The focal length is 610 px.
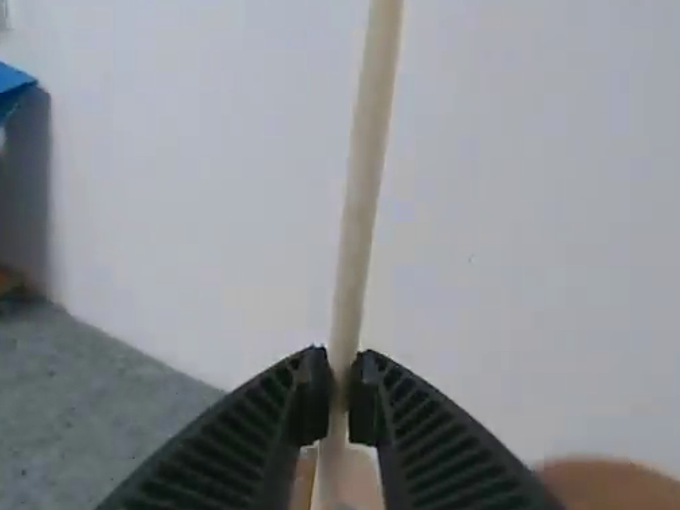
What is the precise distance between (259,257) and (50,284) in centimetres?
22.2

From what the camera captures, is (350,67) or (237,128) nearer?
(350,67)

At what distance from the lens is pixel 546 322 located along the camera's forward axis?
1.108 feet

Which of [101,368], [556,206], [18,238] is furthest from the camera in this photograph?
[18,238]

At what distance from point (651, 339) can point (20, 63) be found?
0.465 metres

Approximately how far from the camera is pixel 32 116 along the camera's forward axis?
47.7 cm

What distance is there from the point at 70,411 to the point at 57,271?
14.1 centimetres

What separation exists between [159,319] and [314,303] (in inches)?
5.69

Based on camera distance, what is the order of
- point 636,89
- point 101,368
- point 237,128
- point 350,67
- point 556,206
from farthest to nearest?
1. point 101,368
2. point 237,128
3. point 350,67
4. point 556,206
5. point 636,89

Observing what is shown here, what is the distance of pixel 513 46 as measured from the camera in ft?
0.983

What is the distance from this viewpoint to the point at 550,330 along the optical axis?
0.338 metres

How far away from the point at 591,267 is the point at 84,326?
404mm

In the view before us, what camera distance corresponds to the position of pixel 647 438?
33.1 cm

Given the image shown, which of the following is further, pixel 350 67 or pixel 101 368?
pixel 101 368

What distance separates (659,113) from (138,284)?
381 millimetres

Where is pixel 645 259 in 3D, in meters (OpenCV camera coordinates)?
(0.157, 0.002, 0.303)

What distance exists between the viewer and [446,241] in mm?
350

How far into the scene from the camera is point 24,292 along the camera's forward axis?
1.801 feet

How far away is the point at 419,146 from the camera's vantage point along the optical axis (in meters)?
0.339

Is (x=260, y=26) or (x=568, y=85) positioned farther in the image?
(x=260, y=26)

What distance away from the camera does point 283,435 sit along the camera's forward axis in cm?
10.1

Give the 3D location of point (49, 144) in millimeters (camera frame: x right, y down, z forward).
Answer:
(-220, -84, 479)

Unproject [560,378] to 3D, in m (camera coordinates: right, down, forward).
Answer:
(0.127, 0.072, 0.344)
